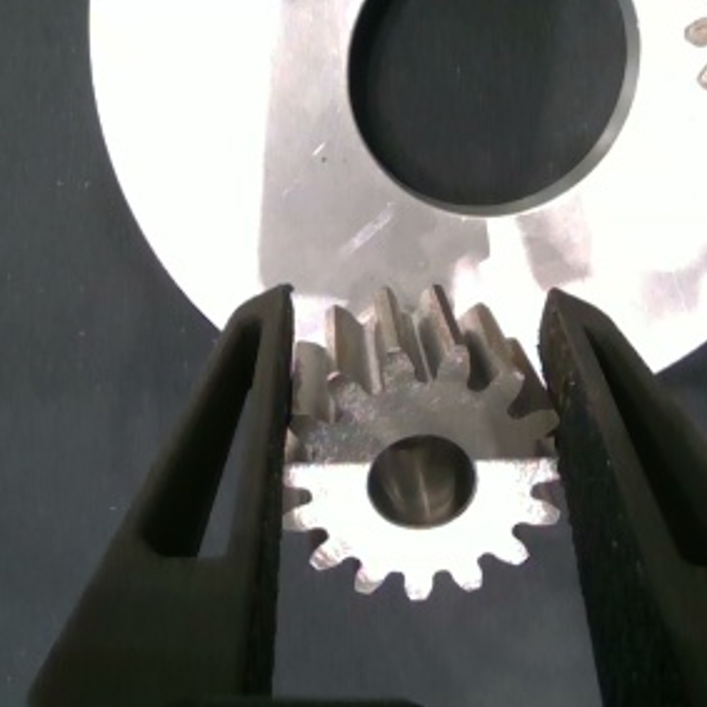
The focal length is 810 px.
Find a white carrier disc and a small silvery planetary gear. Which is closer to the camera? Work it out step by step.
White carrier disc: at (248, 118), depth ≈ 14.0 cm
Small silvery planetary gear: at (418, 480), depth ≈ 11.6 cm
Depths: 11.6 < 14.0
Answer: small silvery planetary gear
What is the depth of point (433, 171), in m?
0.151
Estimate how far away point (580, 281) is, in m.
0.157
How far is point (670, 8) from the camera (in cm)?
13.8
